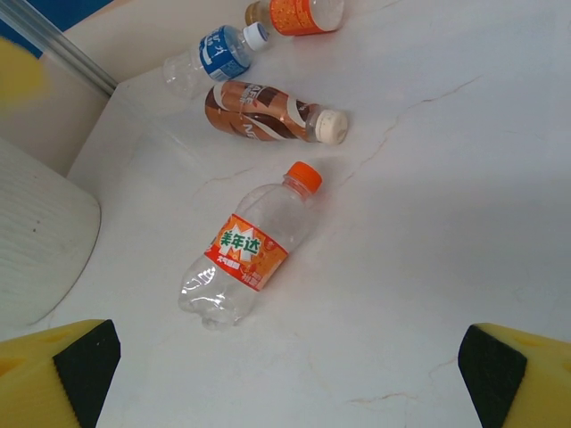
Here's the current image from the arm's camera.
* **distance from fingertips to the orange-capped bottle at (290, 17) (m):** 0.431
